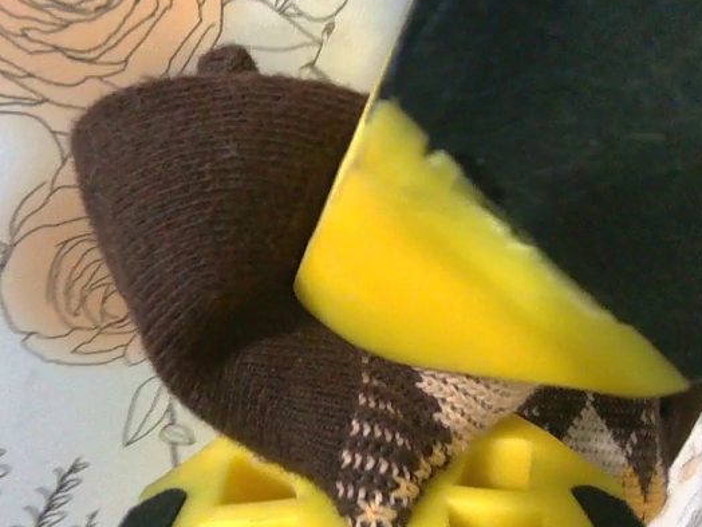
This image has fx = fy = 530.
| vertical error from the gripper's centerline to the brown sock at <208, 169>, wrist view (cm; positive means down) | -5.2 |
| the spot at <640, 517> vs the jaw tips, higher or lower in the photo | lower |
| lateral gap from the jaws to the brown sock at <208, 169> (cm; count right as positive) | -2.0 |
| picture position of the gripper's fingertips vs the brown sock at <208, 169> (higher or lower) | lower |
